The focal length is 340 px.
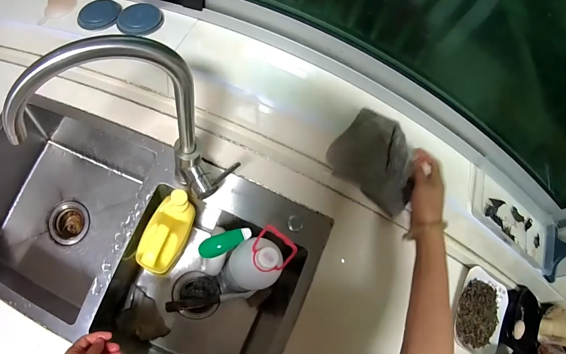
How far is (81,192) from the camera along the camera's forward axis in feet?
2.531

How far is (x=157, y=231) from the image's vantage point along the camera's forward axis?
1.804ft

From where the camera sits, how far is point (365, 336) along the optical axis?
59.9cm

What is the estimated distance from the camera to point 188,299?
2.318 ft

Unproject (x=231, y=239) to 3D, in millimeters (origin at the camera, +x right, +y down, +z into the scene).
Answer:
(-87, 107, 569)

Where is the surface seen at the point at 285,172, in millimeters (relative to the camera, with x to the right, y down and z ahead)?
(6, -8, 681)

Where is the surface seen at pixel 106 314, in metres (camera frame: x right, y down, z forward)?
(-0.391, 0.303, 0.638)

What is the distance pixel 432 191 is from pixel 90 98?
26.44 inches

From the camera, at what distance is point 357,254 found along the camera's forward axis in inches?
25.86

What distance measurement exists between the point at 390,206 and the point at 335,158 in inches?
4.14

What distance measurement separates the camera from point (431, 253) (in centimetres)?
40.5

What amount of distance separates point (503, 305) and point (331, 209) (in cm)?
57.2

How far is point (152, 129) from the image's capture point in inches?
24.97

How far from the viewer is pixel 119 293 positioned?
68.1 centimetres

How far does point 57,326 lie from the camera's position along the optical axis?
45.2cm

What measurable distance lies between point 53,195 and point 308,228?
0.663 meters
